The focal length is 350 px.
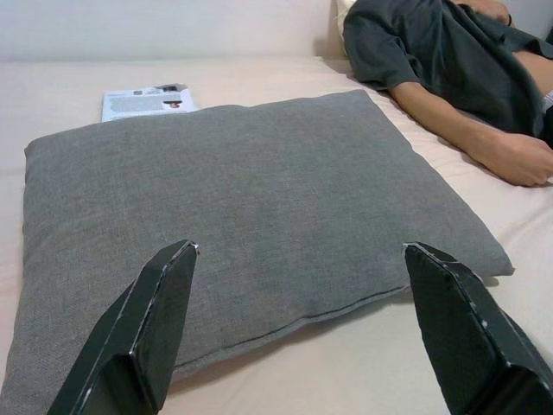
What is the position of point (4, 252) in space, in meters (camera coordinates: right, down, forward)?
(-0.252, 0.042, 0.319)

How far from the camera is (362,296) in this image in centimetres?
26.5

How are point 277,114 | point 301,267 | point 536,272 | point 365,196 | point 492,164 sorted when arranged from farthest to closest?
1. point 492,164
2. point 536,272
3. point 277,114
4. point 365,196
5. point 301,267

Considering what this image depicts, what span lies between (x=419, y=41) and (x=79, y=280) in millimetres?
794

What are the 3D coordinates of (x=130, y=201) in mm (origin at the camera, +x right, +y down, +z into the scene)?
(-101, -3, 235)

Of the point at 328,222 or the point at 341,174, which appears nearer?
the point at 328,222

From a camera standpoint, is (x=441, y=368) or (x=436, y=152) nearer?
(x=441, y=368)

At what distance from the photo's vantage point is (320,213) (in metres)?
0.258

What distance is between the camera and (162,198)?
9.39 inches

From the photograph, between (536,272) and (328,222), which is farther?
(536,272)

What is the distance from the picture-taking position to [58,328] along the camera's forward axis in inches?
7.38

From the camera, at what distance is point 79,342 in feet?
0.601

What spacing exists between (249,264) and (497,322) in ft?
0.548

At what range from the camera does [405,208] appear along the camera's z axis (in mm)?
290

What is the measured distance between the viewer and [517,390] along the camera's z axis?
0.213 ft

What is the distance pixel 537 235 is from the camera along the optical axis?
44.6 cm

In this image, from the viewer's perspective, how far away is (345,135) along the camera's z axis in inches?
12.64

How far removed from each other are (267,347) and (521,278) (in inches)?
11.33

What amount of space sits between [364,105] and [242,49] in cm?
60.0

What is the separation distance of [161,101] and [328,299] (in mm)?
483

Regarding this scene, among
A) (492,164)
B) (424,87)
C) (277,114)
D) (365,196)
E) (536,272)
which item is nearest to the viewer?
(365,196)

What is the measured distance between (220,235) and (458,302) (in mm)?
168

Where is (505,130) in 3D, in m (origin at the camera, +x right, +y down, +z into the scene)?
(0.448, -0.153, 0.703)
